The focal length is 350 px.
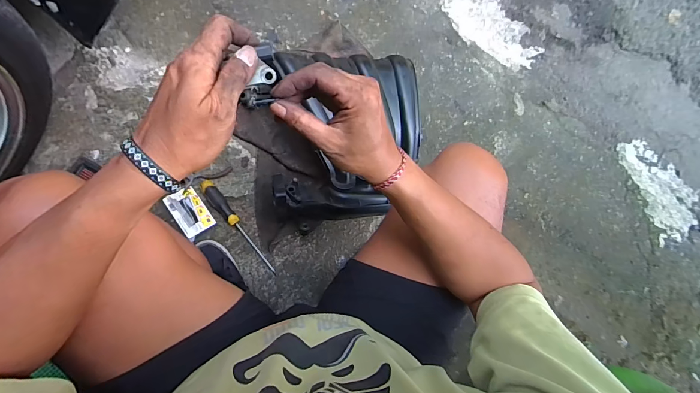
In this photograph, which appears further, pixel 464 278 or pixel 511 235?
pixel 511 235

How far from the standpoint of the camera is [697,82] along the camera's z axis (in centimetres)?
115.3

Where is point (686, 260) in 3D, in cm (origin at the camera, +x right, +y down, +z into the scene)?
(109.3, 20.9, 112.7)

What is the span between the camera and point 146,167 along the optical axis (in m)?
0.261

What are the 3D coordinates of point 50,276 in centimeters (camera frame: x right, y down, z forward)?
(-22.1, 5.9, 25.7)

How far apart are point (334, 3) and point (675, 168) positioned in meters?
1.205

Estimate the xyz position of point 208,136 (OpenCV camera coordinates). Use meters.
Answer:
(-0.109, -0.046, 0.266)

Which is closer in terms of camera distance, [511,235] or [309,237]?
[309,237]

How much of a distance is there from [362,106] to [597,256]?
1.044 metres

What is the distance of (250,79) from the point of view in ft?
0.934

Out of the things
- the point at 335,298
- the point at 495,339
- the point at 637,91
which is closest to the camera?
the point at 495,339

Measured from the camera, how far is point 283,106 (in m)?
0.306

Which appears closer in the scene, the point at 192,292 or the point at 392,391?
the point at 392,391

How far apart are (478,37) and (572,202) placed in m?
0.545

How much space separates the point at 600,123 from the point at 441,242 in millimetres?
995

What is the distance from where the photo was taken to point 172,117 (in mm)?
256

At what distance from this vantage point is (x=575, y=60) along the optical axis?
1039 millimetres

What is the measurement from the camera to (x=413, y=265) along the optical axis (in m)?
0.470

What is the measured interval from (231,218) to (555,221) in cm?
87.7

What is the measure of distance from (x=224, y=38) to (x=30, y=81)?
0.498 metres

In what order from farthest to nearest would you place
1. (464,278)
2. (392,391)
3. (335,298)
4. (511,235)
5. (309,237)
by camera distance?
(511,235)
(309,237)
(335,298)
(464,278)
(392,391)

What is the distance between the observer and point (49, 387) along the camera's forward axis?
0.866ft

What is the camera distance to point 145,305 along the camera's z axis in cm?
36.4
